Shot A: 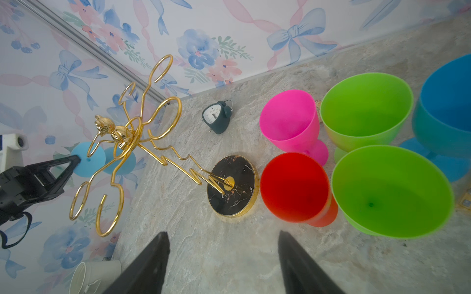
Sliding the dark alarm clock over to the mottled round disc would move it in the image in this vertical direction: down.
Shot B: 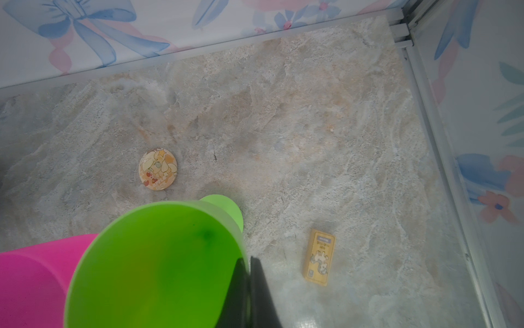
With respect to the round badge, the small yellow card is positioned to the right in the frame.
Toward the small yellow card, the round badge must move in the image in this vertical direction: down.
